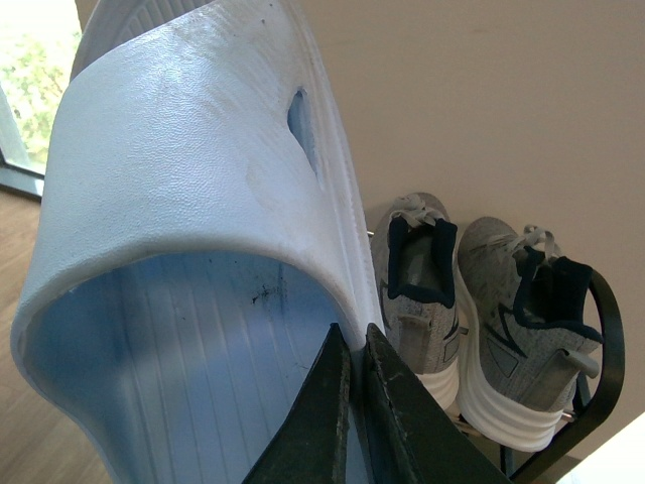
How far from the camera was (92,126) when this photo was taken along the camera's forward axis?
0.289ft

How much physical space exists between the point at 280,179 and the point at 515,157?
424mm

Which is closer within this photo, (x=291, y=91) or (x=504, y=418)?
(x=291, y=91)

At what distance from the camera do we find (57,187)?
0.084 metres

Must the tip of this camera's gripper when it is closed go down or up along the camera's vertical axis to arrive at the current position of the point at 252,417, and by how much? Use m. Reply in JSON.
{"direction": "down", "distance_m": 0.037}

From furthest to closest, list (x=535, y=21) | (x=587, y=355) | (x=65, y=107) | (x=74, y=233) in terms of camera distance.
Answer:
(x=535, y=21) → (x=587, y=355) → (x=65, y=107) → (x=74, y=233)

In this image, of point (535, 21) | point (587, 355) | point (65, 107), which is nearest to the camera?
point (65, 107)

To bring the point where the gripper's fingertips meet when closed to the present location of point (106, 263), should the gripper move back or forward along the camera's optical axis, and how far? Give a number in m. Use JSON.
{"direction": "back", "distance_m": 0.031}

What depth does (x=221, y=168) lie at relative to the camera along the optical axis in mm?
78

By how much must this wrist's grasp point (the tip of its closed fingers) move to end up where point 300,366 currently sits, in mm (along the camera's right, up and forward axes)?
(-16, -19, 40)

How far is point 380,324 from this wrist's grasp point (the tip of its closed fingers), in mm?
15

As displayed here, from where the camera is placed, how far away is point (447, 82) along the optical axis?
41.6 centimetres

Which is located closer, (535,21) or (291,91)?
(291,91)

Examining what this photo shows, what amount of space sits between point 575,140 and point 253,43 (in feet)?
1.369

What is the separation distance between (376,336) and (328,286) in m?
0.017

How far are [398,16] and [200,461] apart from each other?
0.416m

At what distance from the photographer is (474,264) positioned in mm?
410

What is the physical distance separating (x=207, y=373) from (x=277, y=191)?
0.306 feet

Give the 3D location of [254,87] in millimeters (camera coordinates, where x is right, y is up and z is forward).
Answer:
(-17, 39, 98)

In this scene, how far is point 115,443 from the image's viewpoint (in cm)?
12.9

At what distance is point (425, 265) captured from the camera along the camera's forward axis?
34.8cm

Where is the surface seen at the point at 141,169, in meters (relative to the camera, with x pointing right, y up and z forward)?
(-0.035, 0.015, 0.077)

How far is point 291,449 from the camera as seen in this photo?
0.061 meters

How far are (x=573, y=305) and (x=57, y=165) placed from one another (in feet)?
1.189

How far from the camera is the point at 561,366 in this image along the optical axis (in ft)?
0.862

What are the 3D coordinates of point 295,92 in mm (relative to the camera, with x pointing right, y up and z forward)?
(-7, 43, 110)
